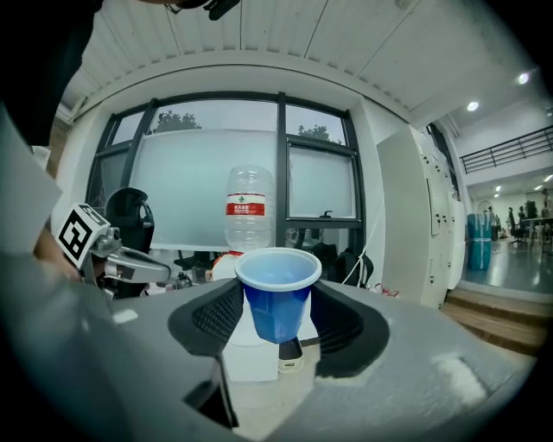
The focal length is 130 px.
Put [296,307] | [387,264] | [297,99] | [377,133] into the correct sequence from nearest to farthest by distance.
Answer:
[296,307]
[387,264]
[377,133]
[297,99]

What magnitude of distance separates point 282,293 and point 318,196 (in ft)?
4.105

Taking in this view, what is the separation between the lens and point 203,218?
1.060 m

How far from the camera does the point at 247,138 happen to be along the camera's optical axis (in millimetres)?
1147

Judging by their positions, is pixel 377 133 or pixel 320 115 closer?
pixel 377 133

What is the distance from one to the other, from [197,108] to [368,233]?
2.309m

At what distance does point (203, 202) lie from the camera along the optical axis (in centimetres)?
106.3

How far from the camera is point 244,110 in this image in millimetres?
1164

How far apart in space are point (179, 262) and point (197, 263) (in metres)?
0.202

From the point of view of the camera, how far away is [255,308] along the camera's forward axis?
8.5 cm

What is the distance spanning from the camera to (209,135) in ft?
3.568

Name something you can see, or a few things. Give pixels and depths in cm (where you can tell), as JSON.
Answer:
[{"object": "white water dispenser", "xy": [245, 357]}, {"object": "cup", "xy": [279, 295], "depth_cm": 7.5}]

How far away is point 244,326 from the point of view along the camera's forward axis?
0.512m

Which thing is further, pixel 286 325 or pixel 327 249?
pixel 327 249

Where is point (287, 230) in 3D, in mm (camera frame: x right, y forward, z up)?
(86, 1187, -111)

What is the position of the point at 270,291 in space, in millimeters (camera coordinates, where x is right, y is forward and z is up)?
(-5, 74, -45)

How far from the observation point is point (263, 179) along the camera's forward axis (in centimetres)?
60.1

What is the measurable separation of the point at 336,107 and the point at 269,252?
202.6cm
